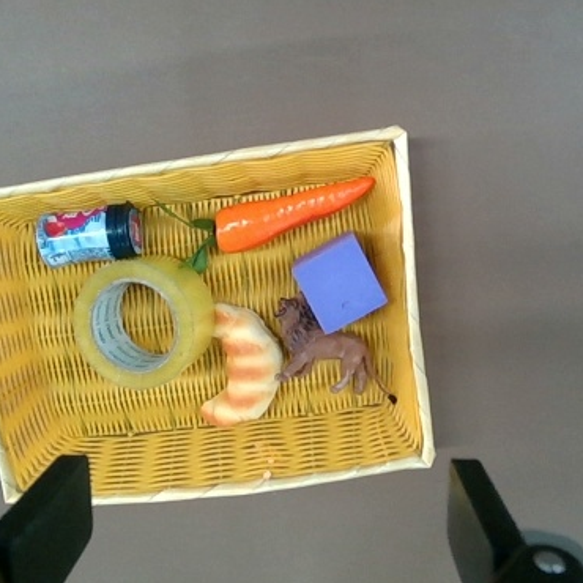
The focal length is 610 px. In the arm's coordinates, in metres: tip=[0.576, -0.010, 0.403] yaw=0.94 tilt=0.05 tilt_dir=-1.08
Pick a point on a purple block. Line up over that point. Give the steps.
Purple block: pixel (334, 276)
Where the gripper would land: (307, 256)
Offset right in the image ≈ 0.023 m
Offset up in the image ≈ -0.016 m
Image right, in the arm's axes = (cos(yaw), sin(yaw)) = (cos(0.94), sin(0.94)) = (0.590, 0.808)
Image up, in the arm's axes = (-sin(yaw), cos(yaw)) = (-0.808, 0.590)
Move = offset right · image right + offset up · image up = 0.023 · (0.590, 0.808) + (-0.016) · (-0.808, 0.590) = (0.026, 0.009) m
Target = tip + move = (0.576, -0.010) + (0.026, 0.009) = (0.602, -0.001) m
Distance to move = √(0.026² + 0.009²) = 0.028 m
Lined up before moving (within 0.02 m)? 0.028 ≥ 0.02, so no
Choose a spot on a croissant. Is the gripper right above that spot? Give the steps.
Croissant: pixel (251, 347)
Where the gripper would land: (307, 256)
Offset right in the image ≈ -0.051 m
Offset up in the image ≈ -0.082 m
Image right, in the arm's axes = (cos(yaw), sin(yaw)) = (cos(0.94), sin(0.94)) = (0.590, 0.808)
Image up, in the arm's axes = (-sin(yaw), cos(yaw)) = (-0.808, 0.590)
Move = offset right · image right + offset up · image up = -0.051 · (0.590, 0.808) + (-0.082) · (-0.808, 0.590) = (0.036, -0.090) m
Target = tip + move = (0.576, -0.010) + (0.036, -0.090) = (0.612, -0.100) m
Distance to move = √(0.036² + (-0.090)²) = 0.097 m
Lined up (within 0.02 m)? 0.097 ≥ 0.02, so no
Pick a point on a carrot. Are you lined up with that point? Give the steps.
Carrot: pixel (251, 224)
Where the gripper would land: (307, 256)
Offset right in the image ≈ -0.047 m
Offset up in the image ≈ 0.027 m
Image right, in the arm's axes = (cos(yaw), sin(yaw)) = (cos(0.94), sin(0.94)) = (0.590, 0.808)
Image up, in the arm's axes = (-sin(yaw), cos(yaw)) = (-0.808, 0.590)
Move = offset right · image right + offset up · image up = -0.047 · (0.590, 0.808) + 0.027 · (-0.808, 0.590) = (-0.050, -0.022) m
Target = tip + move = (0.576, -0.010) + (-0.050, -0.022) = (0.526, -0.032) m
Distance to move = √((-0.050)² + (-0.022)²) = 0.055 m
Lined up (within 0.02 m)? 0.055 ≥ 0.02, so no
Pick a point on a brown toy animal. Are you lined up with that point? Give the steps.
Brown toy animal: pixel (306, 342)
Where the gripper would land: (307, 256)
Offset right in the image ≈ -0.002 m
Offset up in the image ≈ -0.080 m
Image right, in the arm's axes = (cos(yaw), sin(yaw)) = (cos(0.94), sin(0.94)) = (0.590, 0.808)
Image up, in the arm's axes = (-sin(yaw), cos(yaw)) = (-0.808, 0.590)
Move = offset right · image right + offset up · image up = -0.002 · (0.590, 0.808) + (-0.080) · (-0.808, 0.590) = (0.063, -0.049) m
Target = tip + move = (0.576, -0.010) + (0.063, -0.049) = (0.639, -0.059) m
Distance to move = √(0.063² + (-0.049)²) = 0.080 m
Lined up (within 0.02 m)? 0.080 ≥ 0.02, so no
